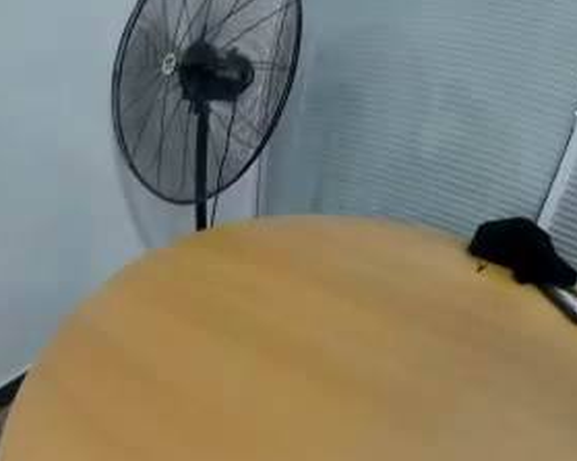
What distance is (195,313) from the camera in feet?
1.004

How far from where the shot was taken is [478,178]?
2.643ft

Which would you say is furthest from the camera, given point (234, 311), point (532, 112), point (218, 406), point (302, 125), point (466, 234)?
point (302, 125)

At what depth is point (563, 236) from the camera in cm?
64.0

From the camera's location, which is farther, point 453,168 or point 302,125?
point 302,125

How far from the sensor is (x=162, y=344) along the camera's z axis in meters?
0.258

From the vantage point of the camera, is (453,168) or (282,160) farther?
(282,160)

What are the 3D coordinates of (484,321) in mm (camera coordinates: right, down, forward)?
(239, 103, 324)

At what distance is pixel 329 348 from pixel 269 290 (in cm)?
11.7

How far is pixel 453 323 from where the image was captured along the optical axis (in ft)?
1.029

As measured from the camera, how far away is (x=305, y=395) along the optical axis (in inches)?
8.06

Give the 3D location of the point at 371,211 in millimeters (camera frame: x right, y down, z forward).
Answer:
(268, -70, 1064)

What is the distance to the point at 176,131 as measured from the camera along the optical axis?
106.5cm

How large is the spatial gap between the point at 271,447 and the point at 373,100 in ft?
3.458

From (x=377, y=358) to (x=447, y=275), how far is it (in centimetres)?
27.8

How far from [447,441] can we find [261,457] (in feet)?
0.409

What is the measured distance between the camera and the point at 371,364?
239mm

